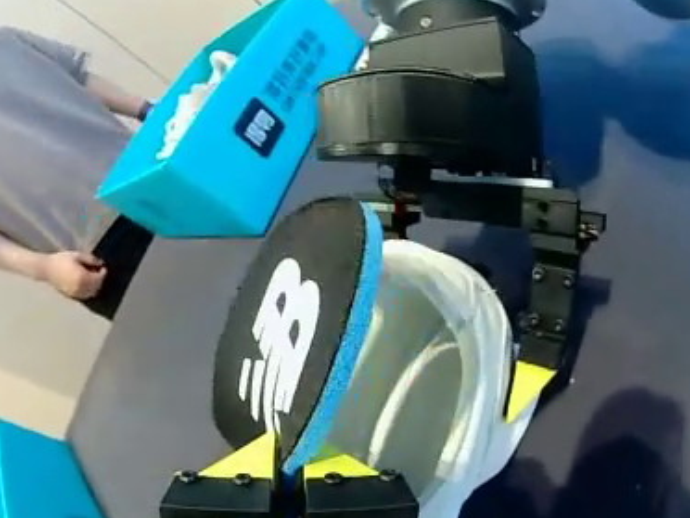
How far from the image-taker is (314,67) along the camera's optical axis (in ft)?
1.576

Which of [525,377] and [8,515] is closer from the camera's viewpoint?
[525,377]

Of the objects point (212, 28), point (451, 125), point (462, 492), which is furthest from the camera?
point (212, 28)

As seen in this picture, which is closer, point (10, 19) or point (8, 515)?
point (8, 515)

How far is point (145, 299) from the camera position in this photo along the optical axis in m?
0.545

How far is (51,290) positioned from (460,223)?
5.578 ft

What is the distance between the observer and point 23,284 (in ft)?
4.040

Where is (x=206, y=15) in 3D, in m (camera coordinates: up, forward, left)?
(1.380, 1.794, 0.715)

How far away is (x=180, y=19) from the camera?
1693 millimetres

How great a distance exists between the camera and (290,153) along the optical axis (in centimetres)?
45.6

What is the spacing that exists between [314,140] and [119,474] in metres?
0.487

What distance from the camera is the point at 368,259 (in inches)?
4.17

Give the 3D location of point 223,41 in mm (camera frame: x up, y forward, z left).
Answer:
(412, 630, 212)

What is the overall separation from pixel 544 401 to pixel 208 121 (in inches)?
14.99

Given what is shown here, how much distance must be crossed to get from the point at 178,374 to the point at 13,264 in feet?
1.789

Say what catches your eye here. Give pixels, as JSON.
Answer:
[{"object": "white shoe", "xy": [444, 368]}]

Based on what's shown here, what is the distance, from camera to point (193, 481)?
78 millimetres

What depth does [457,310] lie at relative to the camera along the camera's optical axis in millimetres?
143
